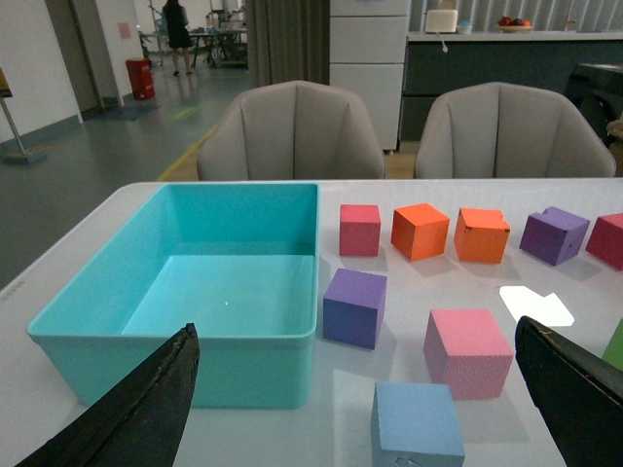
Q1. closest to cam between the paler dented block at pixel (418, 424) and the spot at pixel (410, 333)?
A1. paler dented block at pixel (418, 424)

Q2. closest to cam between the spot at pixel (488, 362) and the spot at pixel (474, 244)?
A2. spot at pixel (488, 362)

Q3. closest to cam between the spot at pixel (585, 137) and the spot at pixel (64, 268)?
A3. spot at pixel (64, 268)

